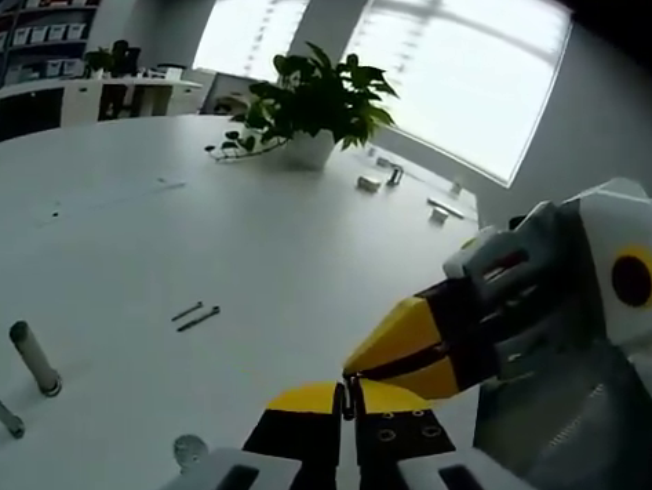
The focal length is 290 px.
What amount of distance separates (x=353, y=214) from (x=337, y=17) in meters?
2.59

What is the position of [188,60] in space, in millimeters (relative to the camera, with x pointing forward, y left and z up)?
(3296, 2052, 2705)

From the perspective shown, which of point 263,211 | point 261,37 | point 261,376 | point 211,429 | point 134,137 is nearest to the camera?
point 211,429

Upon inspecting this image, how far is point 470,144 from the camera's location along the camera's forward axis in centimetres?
205.7

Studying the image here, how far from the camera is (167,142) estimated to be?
67.3 centimetres

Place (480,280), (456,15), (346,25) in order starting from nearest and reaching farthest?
(480,280), (456,15), (346,25)

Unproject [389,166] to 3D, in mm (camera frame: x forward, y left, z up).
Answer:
(1316, -295, 371)

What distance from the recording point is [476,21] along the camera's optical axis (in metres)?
1.67

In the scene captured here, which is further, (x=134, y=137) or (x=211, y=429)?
(x=134, y=137)

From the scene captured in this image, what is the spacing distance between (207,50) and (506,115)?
3698mm

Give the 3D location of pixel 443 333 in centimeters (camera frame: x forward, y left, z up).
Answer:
(11.5, -5.0, -3.8)

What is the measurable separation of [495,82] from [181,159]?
234.8 cm

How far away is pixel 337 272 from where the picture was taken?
418 millimetres

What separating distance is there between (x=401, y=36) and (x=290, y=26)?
1291mm

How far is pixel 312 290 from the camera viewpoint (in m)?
0.36

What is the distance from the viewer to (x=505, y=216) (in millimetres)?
2027

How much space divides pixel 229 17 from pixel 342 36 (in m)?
1.90

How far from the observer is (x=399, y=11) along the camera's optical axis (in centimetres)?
193.2

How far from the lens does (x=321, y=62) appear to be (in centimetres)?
70.9

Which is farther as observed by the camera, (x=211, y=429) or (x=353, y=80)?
(x=353, y=80)

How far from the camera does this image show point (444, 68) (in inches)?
76.62

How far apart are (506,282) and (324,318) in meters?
0.24

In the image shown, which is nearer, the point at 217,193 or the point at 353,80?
the point at 217,193
